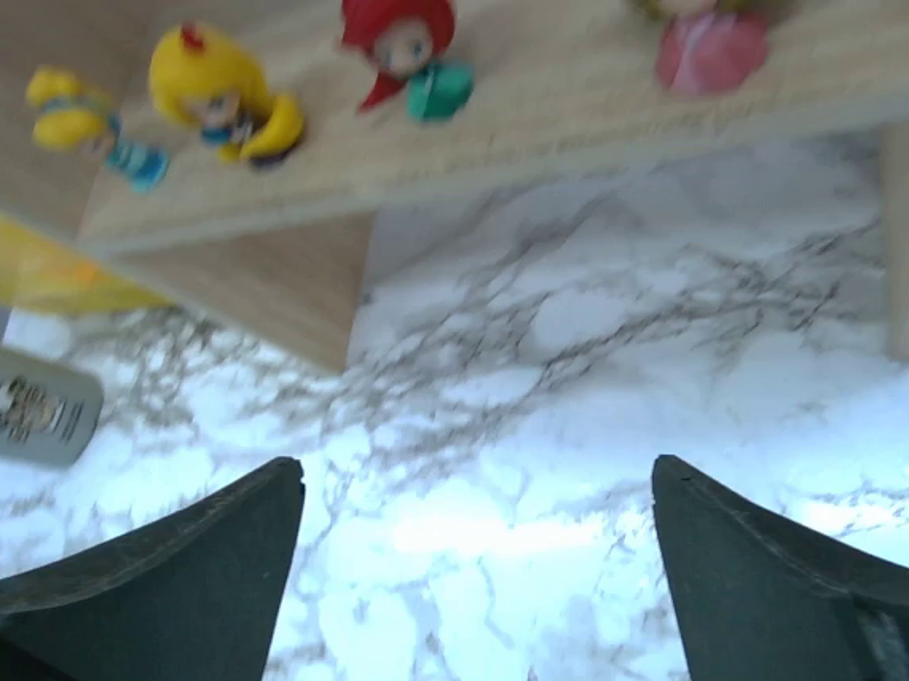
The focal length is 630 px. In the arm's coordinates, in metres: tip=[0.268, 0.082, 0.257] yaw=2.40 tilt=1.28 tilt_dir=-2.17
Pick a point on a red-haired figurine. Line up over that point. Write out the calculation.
Red-haired figurine: at (402, 35)
Spot straight below the gripper: (670, 564)
Gap right in the picture ≈ -0.018 m
Gap up in the picture ≈ 0.135 m
Picture right, in the arm's axes = (cos(yaw), sin(yaw)) = (cos(2.40), sin(2.40)) = (-0.737, 0.675)
Picture up, in the arm's axes = (-sin(yaw), cos(yaw)) = (-0.675, -0.737)
Move = gap right × picture right + gap up × picture up = -0.018 × (-0.737, 0.675) + 0.135 × (-0.675, -0.737) = (-0.078, -0.112) m
Goal = tip + move = (0.268, 0.082) + (-0.078, -0.112) = (0.190, -0.030) m
Distance to move = √((-0.078)² + (-0.112)²) = 0.136 m
Lined up before the move (within 0.02 m)? 0.136 ≥ 0.02, so no
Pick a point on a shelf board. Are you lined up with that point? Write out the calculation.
Shelf board: at (568, 96)
Spot straight below the gripper: (670, 564)
Gap right in the picture ≈ 0.023 m (measured parallel to the ground, though from here the point appears left of the landing spot)
Gap up in the picture ≈ 0.127 m
Picture right, in the arm's axes = (cos(yaw), sin(yaw)) = (cos(2.40), sin(2.40)) = (-0.737, 0.675)
Picture up, in the arm's axes = (-sin(yaw), cos(yaw)) = (-0.675, -0.737)
Move = gap right × picture right + gap up × picture up = 0.023 × (-0.737, 0.675) + 0.127 × (-0.675, -0.737) = (-0.103, -0.078) m
Goal = tip + move = (0.268, 0.082) + (-0.103, -0.078) = (0.165, 0.004) m
Distance to move = √((-0.103)² + (-0.078)²) = 0.129 m
Lined up (within 0.02 m)? 0.129 ≥ 0.02, so no
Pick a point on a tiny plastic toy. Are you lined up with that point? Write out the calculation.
Tiny plastic toy: at (75, 120)
Spot straight below the gripper: (670, 564)
Gap right in the picture ≈ -0.178 m
Gap up in the picture ≈ 0.164 m
Picture right, in the arm's axes = (cos(yaw), sin(yaw)) = (cos(2.40), sin(2.40)) = (-0.737, 0.675)
Picture up, in the arm's axes = (-sin(yaw), cos(yaw)) = (-0.675, -0.737)
Move = gap right × picture right + gap up × picture up = -0.178 × (-0.737, 0.675) + 0.164 × (-0.675, -0.737) = (0.020, -0.241) m
Goal = tip + move = (0.268, 0.082) + (0.020, -0.241) = (0.288, -0.159) m
Distance to move = √(0.020² + (-0.241)²) = 0.242 m
Lined up (within 0.02 m)? 0.242 ≥ 0.02, so no
